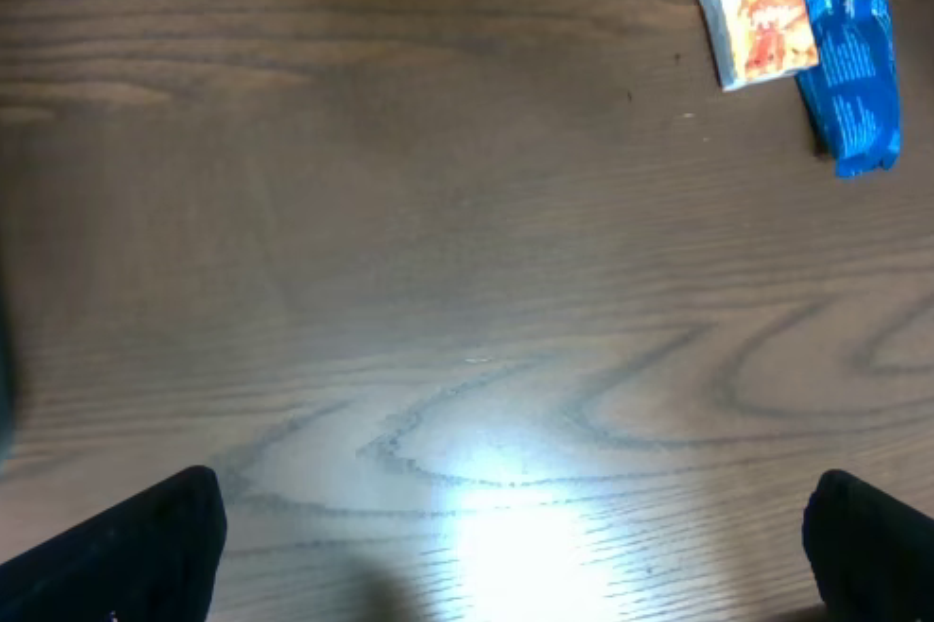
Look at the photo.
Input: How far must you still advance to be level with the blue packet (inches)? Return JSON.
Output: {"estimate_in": 11.7}
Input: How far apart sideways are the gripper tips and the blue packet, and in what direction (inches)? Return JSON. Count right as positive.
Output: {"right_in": 7.7}
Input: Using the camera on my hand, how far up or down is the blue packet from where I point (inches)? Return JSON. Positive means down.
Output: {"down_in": -0.8}
